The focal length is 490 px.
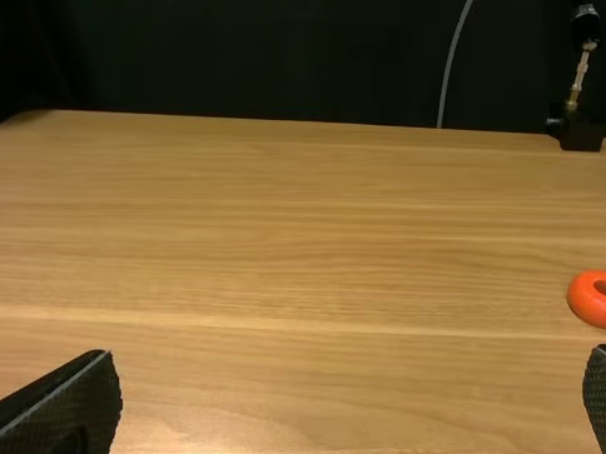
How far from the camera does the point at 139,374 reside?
0.28m

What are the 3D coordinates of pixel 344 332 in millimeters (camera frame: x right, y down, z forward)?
(27, 65, 309)

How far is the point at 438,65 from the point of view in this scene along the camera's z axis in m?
0.65

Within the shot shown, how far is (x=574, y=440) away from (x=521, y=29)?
21.63 inches

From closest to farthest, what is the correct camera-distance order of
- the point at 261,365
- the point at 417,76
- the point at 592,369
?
the point at 592,369
the point at 261,365
the point at 417,76

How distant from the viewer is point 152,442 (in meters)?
0.25

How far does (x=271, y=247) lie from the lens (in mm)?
387

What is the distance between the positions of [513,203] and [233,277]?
26.7cm

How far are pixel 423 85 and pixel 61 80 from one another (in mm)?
506

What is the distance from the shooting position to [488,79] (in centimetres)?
65.5

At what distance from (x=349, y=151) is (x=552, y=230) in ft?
0.74

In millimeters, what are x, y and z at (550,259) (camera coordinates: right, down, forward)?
(194, 26, 371)

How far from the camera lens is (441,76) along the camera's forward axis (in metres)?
0.66

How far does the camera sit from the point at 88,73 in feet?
2.33

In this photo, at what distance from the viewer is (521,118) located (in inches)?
26.77

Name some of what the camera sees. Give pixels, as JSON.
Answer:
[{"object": "orange ring", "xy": [605, 299]}]

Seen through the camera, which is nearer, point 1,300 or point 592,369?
point 592,369

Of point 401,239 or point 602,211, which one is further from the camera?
point 602,211
